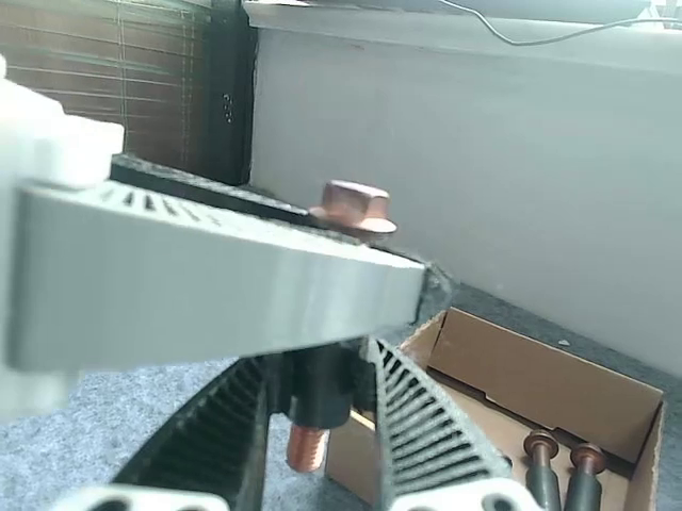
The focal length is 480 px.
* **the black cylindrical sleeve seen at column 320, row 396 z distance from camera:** 0.113 metres
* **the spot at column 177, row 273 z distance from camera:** 0.067 metres
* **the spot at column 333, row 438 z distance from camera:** 0.265 metres
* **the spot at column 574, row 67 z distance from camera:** 0.432 metres
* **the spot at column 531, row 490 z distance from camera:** 0.271 metres
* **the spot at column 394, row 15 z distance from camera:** 0.515 metres
